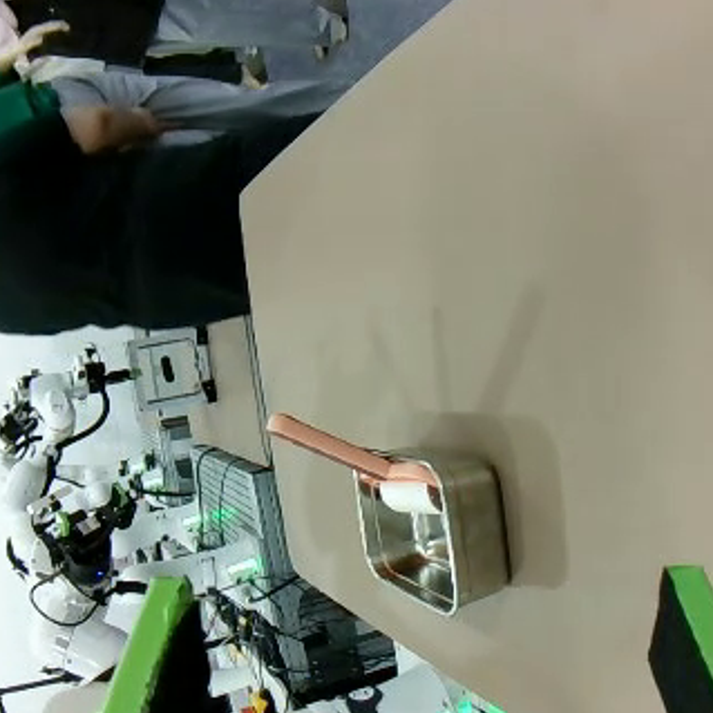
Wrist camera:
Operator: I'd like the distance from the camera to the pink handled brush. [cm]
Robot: 66.1
